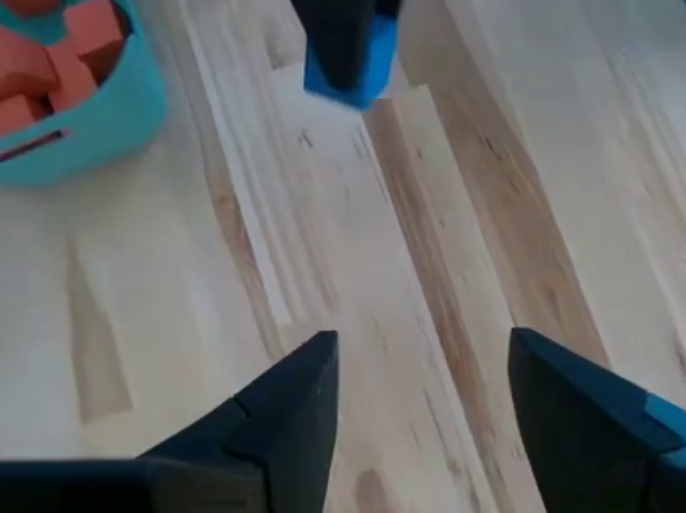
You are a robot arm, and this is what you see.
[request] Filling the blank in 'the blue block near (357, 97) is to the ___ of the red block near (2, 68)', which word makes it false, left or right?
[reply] left
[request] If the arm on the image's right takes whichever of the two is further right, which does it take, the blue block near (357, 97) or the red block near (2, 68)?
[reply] the blue block
